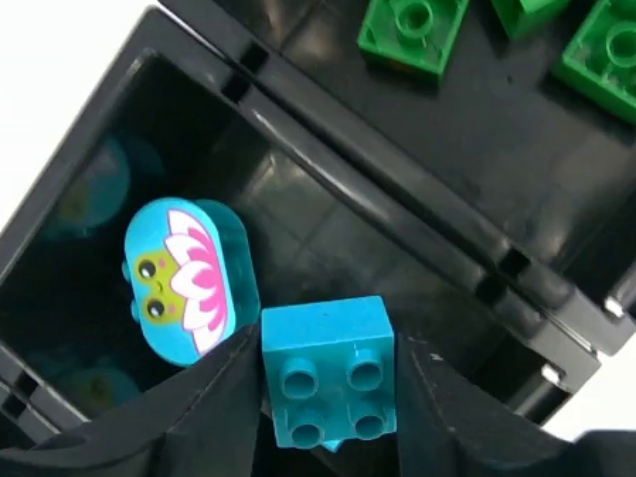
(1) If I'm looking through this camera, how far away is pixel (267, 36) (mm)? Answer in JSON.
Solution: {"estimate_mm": 219}
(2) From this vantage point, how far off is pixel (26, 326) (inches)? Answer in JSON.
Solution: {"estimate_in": 6.9}
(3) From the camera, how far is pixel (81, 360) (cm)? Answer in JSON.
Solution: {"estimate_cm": 18.2}
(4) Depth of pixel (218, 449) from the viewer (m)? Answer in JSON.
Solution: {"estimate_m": 0.100}
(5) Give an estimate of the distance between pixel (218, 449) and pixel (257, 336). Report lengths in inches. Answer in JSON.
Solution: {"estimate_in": 1.6}
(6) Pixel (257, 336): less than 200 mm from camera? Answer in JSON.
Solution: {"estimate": true}
